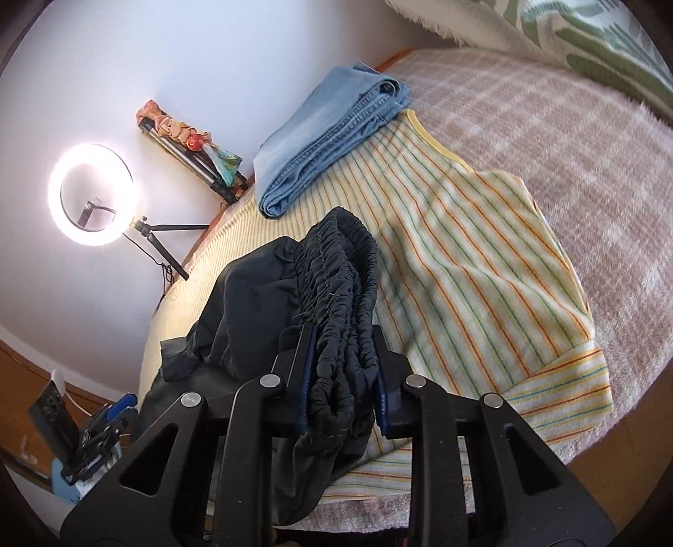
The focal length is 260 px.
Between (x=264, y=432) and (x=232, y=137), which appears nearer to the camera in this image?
(x=264, y=432)

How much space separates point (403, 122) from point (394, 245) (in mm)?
164

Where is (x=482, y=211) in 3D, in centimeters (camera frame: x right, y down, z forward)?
(9.5, -3.7, 15.1)

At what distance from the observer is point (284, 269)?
19.1 cm

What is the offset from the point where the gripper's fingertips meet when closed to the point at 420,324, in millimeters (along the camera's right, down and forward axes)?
(47, -3, 16)

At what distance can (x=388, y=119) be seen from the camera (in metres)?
0.271

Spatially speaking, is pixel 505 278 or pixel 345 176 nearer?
pixel 505 278

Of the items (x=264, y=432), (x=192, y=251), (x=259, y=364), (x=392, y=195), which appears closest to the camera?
(x=264, y=432)

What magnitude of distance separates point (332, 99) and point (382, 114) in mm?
130

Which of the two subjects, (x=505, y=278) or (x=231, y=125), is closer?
(x=505, y=278)

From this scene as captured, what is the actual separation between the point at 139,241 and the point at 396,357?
2.577ft

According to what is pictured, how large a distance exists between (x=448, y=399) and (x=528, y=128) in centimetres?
22.1

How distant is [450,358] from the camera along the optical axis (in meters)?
0.126

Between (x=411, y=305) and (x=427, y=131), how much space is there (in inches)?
7.31

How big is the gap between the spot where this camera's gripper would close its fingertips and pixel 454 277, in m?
0.075

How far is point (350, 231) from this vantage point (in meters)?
0.167

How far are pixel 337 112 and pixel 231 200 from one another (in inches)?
12.75

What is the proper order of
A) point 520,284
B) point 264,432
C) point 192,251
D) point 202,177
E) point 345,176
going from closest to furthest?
1. point 264,432
2. point 520,284
3. point 345,176
4. point 202,177
5. point 192,251

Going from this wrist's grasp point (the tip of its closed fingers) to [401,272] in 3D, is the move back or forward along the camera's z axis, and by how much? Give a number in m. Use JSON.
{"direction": "forward", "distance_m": 0.039}

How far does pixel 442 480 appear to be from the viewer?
1.56 inches

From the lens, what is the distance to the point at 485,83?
207 millimetres

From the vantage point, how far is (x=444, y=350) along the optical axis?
13.0 cm

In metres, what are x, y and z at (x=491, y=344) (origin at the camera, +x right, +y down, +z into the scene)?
(0.080, 0.040, 0.115)

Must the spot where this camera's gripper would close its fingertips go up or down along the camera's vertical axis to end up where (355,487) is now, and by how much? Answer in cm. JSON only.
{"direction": "down", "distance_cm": 9.3}

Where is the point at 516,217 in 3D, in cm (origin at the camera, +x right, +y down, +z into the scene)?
(11.1, -3.1, 13.3)

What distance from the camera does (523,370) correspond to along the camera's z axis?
9.8 cm

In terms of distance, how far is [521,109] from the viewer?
0.163 metres
